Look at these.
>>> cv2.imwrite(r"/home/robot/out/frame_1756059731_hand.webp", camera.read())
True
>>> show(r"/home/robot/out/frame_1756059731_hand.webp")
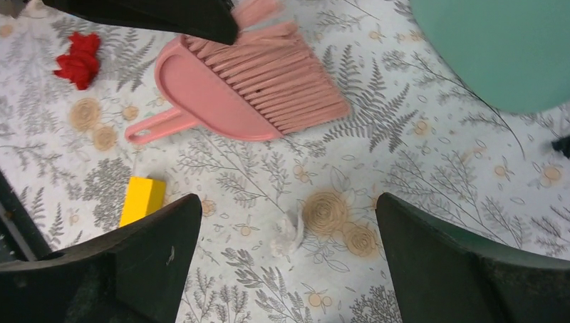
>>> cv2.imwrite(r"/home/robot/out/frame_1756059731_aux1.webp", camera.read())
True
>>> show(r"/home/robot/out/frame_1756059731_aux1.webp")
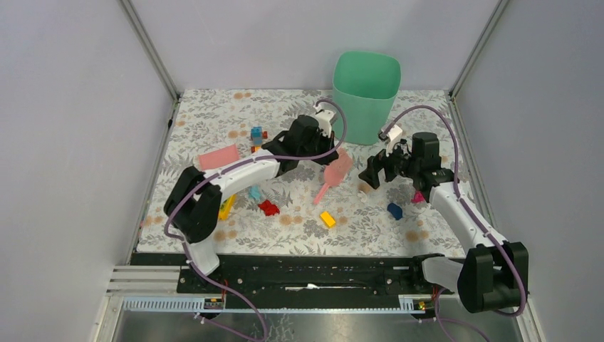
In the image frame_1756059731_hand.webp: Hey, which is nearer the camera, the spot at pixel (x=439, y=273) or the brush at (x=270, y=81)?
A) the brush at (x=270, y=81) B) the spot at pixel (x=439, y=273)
B
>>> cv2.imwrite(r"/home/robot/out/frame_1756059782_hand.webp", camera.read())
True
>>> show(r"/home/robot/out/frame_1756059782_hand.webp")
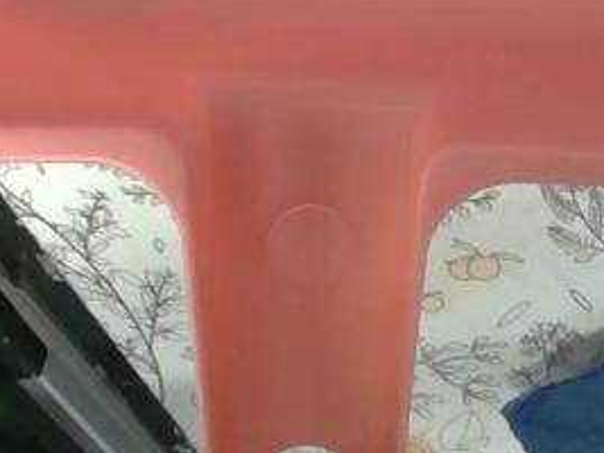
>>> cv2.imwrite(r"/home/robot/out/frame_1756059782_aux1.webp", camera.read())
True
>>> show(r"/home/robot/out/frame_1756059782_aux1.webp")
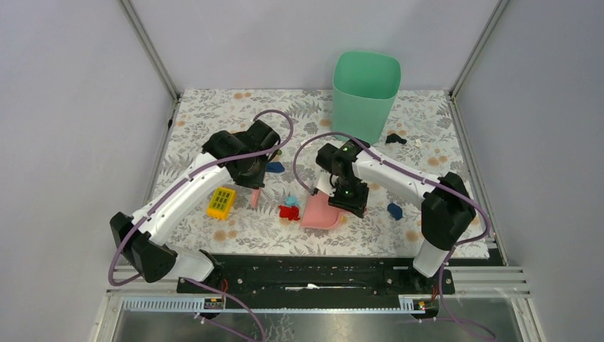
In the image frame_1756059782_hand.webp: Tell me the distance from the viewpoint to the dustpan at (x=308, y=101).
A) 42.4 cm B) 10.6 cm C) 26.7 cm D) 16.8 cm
B
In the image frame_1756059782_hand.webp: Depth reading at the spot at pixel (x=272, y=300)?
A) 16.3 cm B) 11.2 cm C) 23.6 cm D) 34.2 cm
B
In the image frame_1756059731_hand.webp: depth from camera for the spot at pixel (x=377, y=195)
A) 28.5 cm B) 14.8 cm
A
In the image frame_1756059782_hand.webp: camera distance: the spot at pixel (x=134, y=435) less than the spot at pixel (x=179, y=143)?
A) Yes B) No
B
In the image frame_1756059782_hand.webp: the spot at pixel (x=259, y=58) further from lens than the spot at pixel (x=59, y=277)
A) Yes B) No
B
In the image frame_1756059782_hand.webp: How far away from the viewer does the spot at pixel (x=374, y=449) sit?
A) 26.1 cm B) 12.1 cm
B
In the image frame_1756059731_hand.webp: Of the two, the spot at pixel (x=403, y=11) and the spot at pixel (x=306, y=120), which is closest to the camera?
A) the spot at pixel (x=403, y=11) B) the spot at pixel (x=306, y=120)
B
